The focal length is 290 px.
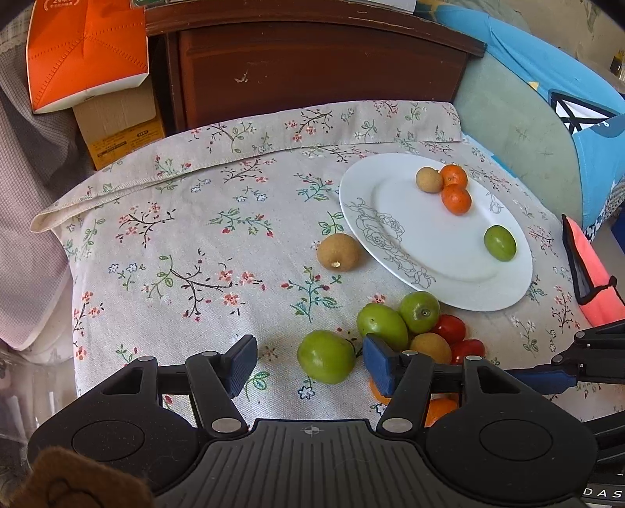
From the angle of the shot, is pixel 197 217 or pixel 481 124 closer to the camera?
pixel 197 217

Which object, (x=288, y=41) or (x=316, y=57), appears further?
(x=316, y=57)

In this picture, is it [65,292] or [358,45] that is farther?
[65,292]

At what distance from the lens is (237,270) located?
20.7 cm

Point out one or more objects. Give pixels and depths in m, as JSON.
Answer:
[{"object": "plate", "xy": [430, 242], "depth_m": 0.239}, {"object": "green fruit", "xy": [326, 355], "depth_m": 0.153}]

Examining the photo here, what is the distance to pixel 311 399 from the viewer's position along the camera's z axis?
0.523 feet

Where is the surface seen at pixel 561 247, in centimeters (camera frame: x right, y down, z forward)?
(33.3, -3.1, 28.6)

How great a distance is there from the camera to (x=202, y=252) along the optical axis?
21.1 centimetres

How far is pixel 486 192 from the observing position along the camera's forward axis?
0.962 ft

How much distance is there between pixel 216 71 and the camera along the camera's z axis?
239mm

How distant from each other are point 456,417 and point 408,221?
0.215 m

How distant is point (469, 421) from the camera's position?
0.178 ft

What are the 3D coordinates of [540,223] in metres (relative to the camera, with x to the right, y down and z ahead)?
(0.308, -0.063, 0.304)

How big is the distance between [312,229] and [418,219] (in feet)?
0.333

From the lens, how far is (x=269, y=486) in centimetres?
4.1

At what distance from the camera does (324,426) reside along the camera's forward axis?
59 mm

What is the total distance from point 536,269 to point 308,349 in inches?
10.45

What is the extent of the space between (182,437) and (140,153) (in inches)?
11.40
